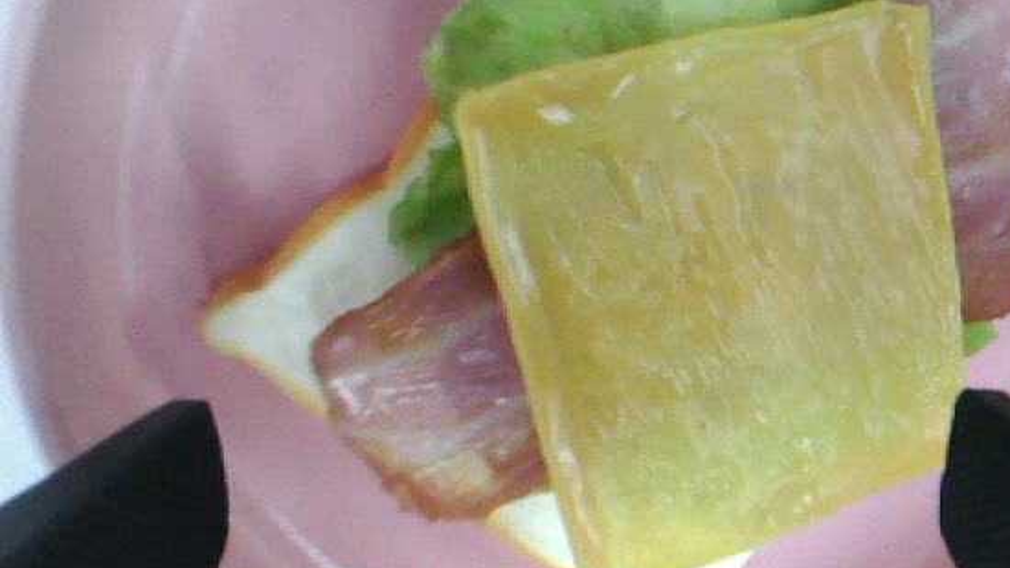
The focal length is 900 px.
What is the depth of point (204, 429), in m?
0.114
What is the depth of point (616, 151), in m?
0.127
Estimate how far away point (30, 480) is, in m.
0.163
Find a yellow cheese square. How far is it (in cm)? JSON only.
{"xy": [711, 210], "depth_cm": 13.1}
